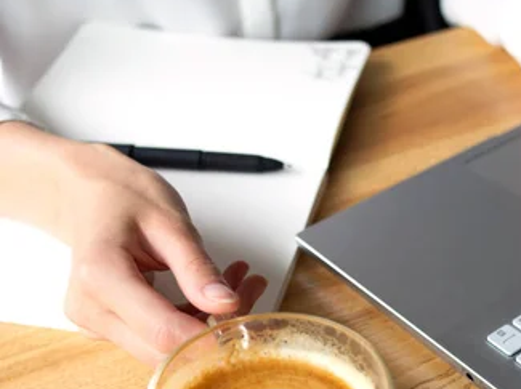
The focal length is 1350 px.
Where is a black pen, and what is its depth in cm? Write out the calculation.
Pixel: (197, 159)
Opposite edges: (109, 146), (284, 167)
Span in pixels = sqrt((284 - 109)^2 + (167 - 146)^2) = 176 px
True span: about 9.8 cm
Depth = focal length * true span / span in pixels = 1350 * 9.8 / 176 = 75.2 cm
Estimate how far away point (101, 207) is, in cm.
65.8
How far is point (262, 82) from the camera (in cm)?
83.7
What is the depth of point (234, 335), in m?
0.582
